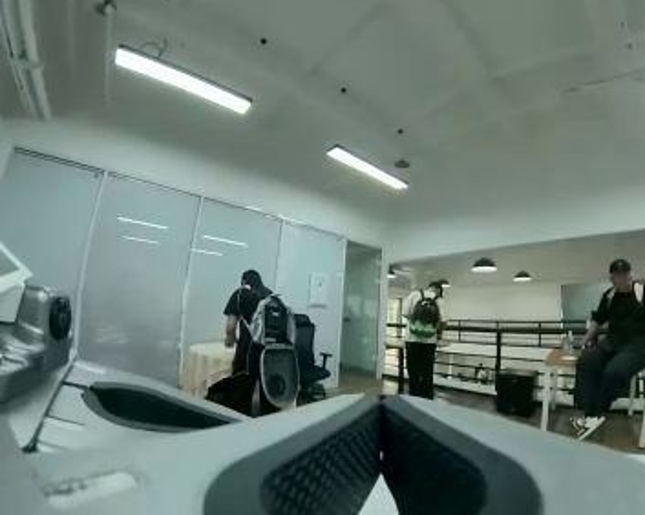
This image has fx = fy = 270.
From the lens, the surface at (561, 238) is about 2.5 m away.
Taking depth into account, the surface at (300, 185) and the surface at (269, 165) are 0.5 m apart.
The depth of the surface at (269, 165) exceeds that of the surface at (483, 70) by 1.5 m.
The depth of the surface at (150, 154) is 2.8 m.
Seen from the camera, the surface at (300, 185) lies at a depth of 3.9 m.
In camera coordinates, the surface at (178, 335) has a depth of 2.9 m.
